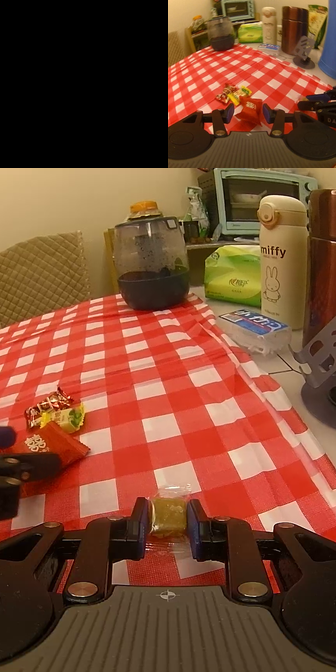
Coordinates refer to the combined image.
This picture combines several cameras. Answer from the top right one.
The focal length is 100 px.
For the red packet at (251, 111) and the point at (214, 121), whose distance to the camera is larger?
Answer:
red packet at (251, 111)
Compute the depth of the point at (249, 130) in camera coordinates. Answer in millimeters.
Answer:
158
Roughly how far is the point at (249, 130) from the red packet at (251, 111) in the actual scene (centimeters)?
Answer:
4.2
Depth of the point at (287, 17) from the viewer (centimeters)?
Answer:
27.8
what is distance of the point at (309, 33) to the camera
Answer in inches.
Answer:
16.0
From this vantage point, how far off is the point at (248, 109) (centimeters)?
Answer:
14.7
